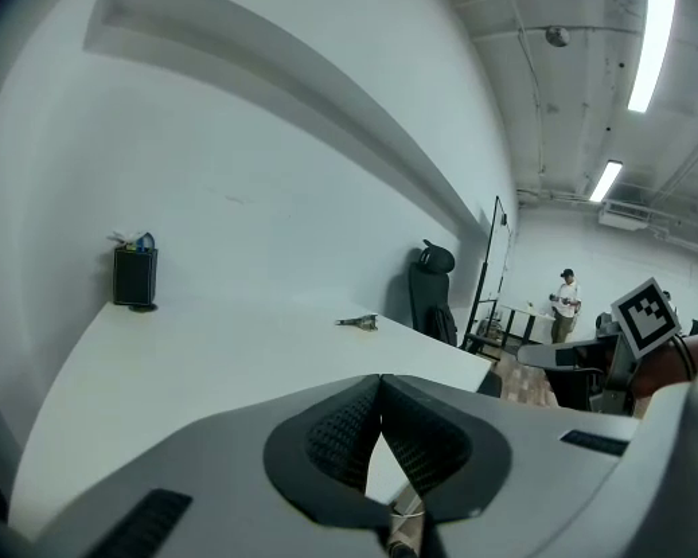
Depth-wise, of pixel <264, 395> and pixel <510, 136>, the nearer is pixel <264, 395>.
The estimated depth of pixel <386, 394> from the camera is 95 millimeters.
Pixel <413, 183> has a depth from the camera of 1056 millimeters.
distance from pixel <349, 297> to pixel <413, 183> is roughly 742 millimeters
